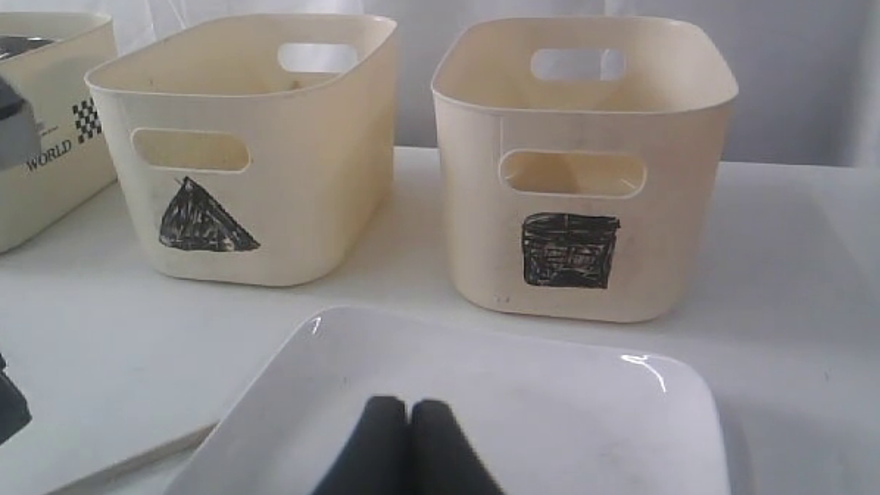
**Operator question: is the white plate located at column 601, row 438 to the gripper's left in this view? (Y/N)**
N

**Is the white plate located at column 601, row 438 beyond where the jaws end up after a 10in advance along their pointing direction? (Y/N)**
N

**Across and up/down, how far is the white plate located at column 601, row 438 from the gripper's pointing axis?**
right: 3.9in; down: 5.5in

